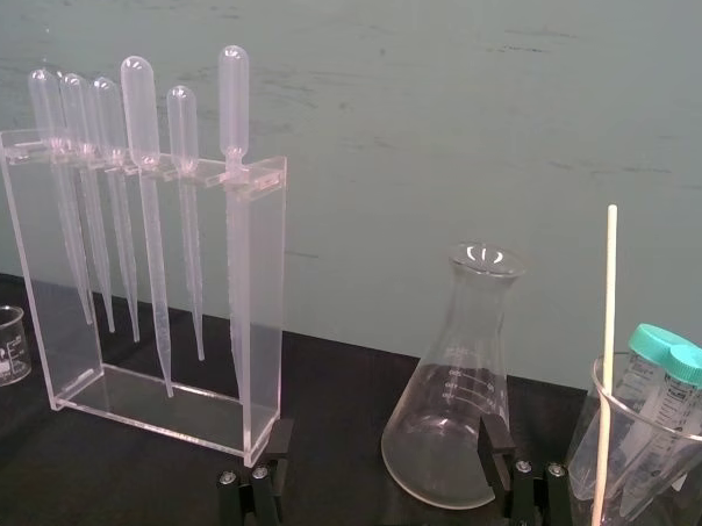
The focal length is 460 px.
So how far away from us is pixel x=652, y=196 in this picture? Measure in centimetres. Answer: 55.3
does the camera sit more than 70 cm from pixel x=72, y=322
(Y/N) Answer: N
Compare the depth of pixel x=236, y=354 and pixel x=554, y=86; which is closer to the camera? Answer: pixel x=236, y=354
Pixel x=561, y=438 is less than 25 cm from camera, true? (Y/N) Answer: N
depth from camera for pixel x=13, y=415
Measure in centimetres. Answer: 31.3
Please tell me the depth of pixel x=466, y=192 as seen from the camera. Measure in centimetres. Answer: 61.0
